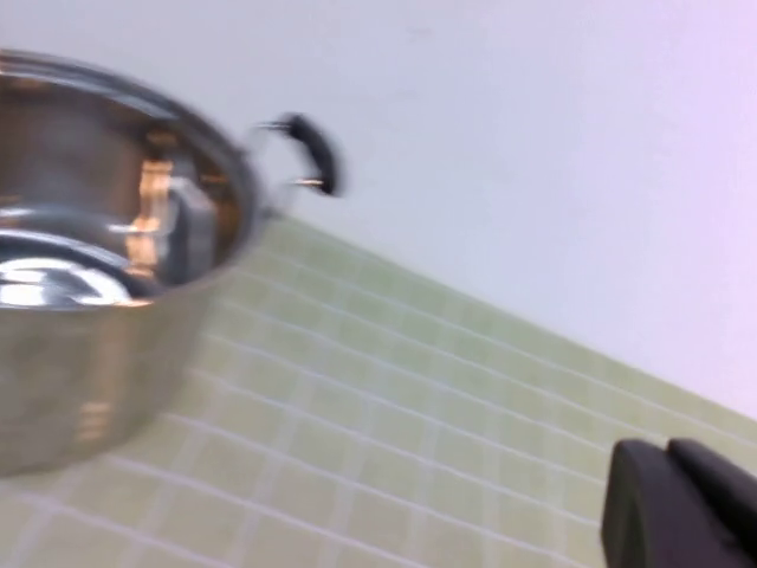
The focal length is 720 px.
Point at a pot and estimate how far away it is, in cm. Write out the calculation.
Position in the image: (107, 249)
Opposite edges: (137, 84), (137, 427)
Apparent span = 427 − 84 = 343 px
True span ≈ 21.3 cm
Distance from the camera = focal length × true span ÷ apparent span = 720 × 21.3 ÷ 343 = 44.7 cm
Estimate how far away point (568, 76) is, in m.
0.544
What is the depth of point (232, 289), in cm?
53.8
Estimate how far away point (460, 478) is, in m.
0.486
